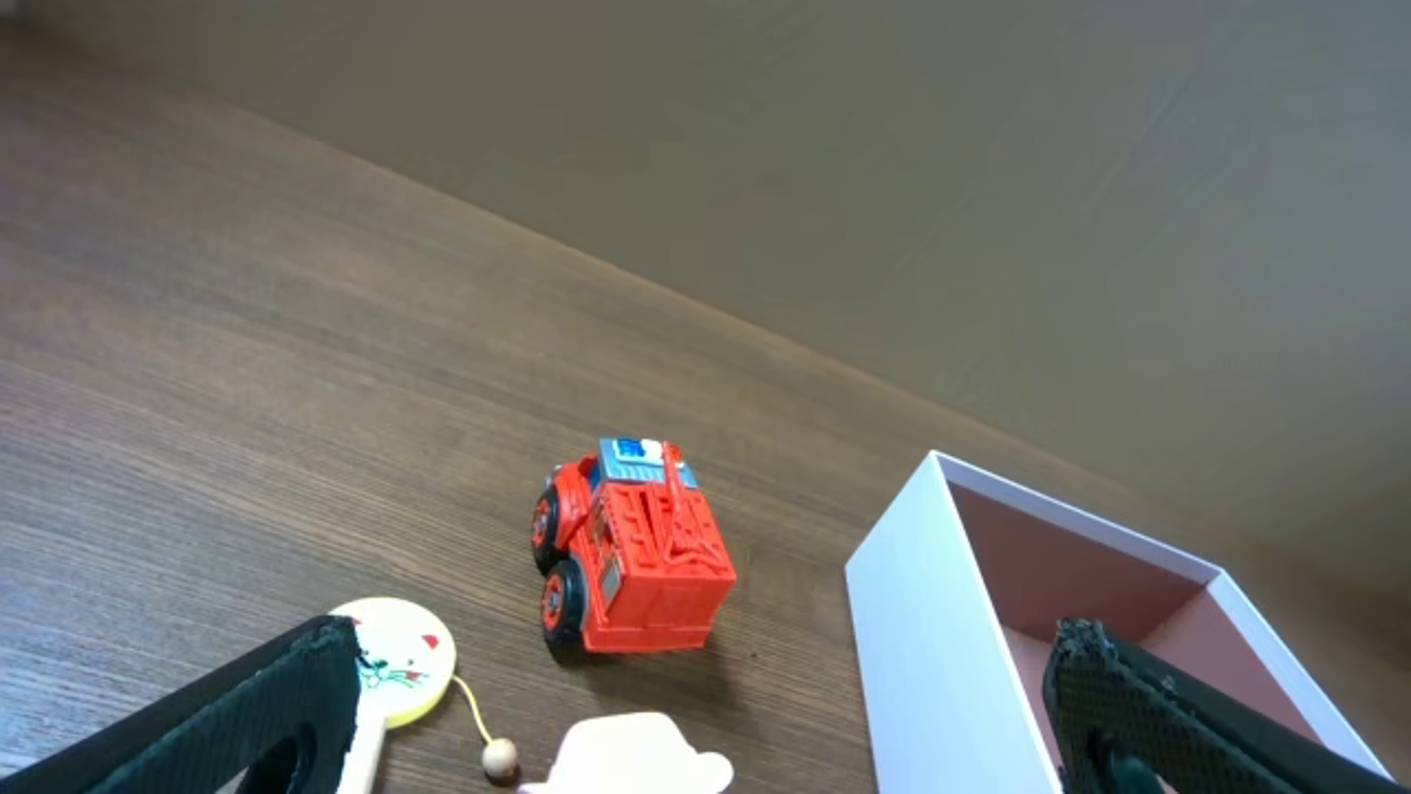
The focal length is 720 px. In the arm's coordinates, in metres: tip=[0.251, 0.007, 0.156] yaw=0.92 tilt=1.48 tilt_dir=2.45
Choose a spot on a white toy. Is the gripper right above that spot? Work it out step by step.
White toy: at (625, 753)
Where the gripper would land: below the image
Error right in the image: about 0.029 m
Error up in the image: about 0.066 m
Image right, in the arm's axes = (cos(yaw), sin(yaw)) = (cos(0.92), sin(0.92)) = (0.606, 0.796)
Image up, in the arm's axes = (-sin(yaw), cos(yaw)) = (-0.796, 0.606)
Move = error right * image right + error up * image up = 0.029 * (0.606, 0.796) + 0.066 * (-0.796, 0.606) = (-0.035, 0.063) m
Target = tip + move = (0.251, 0.007) + (-0.035, 0.063) = (0.216, 0.070) m
Distance to move = sqrt((-0.035)^2 + 0.063^2) = 0.072 m
Lined up (within 0.02 m)? 0.072 >= 0.02, so no
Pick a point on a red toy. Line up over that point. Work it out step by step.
Red toy: at (629, 548)
Where the gripper would land: below the image
Error right in the image: about 0.016 m
Error up in the image: about 0.128 m
Image right, in the arm's axes = (cos(yaw), sin(yaw)) = (cos(0.92), sin(0.92)) = (0.606, 0.796)
Image up, in the arm's axes = (-sin(yaw), cos(yaw)) = (-0.796, 0.606)
Move = error right * image right + error up * image up = 0.016 * (0.606, 0.796) + 0.128 * (-0.796, 0.606) = (-0.092, 0.090) m
Target = tip + move = (0.251, 0.007) + (-0.092, 0.090) = (0.159, 0.097) m
Distance to move = sqrt((-0.092)^2 + 0.090^2) = 0.129 m
Lined up before the move (within 0.02 m)? 0.129 >= 0.02, so no
